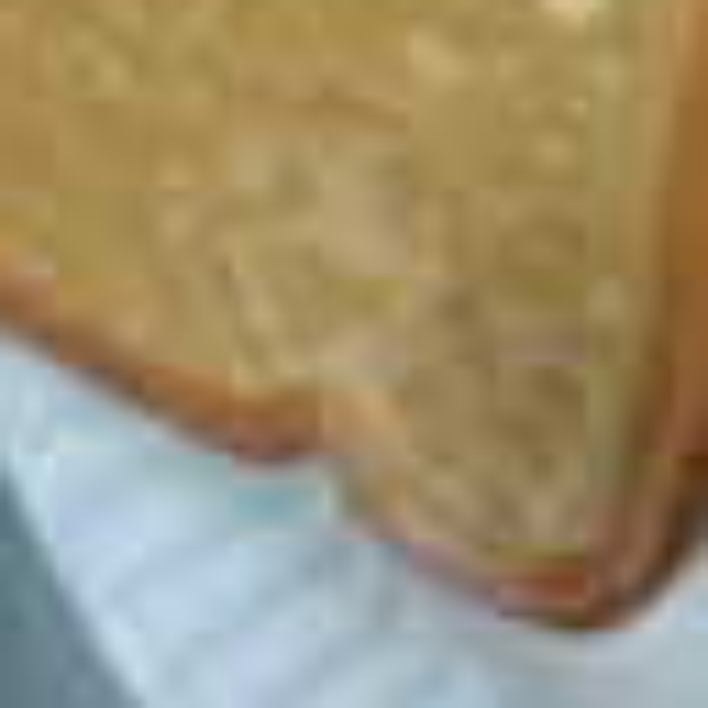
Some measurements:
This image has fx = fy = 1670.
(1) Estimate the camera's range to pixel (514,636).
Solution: Approximately 15.9 centimeters
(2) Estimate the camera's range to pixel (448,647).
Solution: Approximately 16.1 centimeters
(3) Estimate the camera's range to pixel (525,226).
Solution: Approximately 10.4 centimeters
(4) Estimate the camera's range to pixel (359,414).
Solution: Approximately 11.7 centimeters
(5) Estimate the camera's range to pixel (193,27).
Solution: Approximately 11.4 centimeters
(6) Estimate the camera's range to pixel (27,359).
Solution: Approximately 16.9 centimeters
